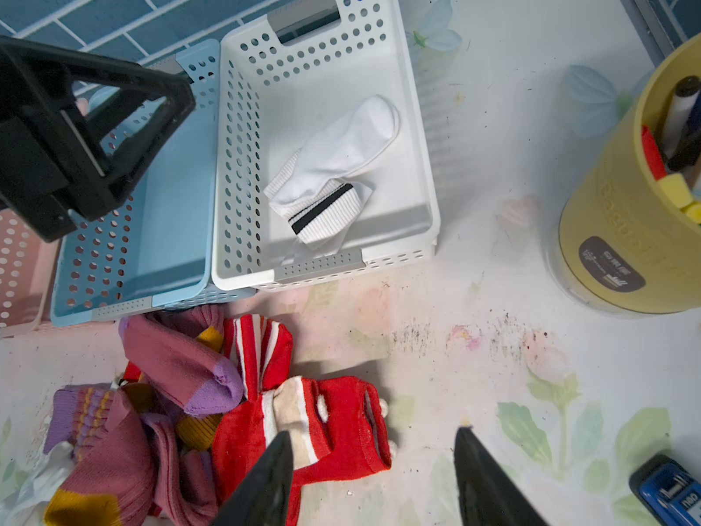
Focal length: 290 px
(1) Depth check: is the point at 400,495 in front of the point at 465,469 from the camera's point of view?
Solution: no
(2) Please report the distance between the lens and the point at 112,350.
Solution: around 0.417 meters
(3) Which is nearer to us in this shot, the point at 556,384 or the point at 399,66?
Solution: the point at 556,384
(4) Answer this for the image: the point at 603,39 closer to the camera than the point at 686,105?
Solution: no
